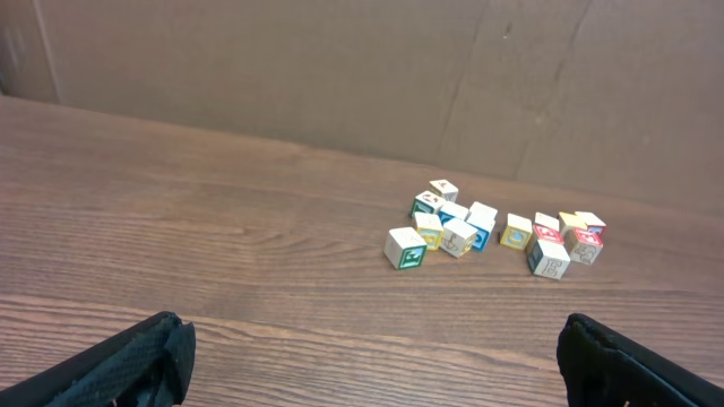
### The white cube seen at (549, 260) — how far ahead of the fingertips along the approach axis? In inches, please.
10.3 inches or so.

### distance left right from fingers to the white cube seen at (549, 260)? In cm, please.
Estimate: 20.4 centimetres right.

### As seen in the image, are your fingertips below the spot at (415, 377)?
No.

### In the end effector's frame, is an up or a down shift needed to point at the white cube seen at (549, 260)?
It's down in the gripper's frame.

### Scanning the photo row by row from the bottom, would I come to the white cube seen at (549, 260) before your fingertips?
No.

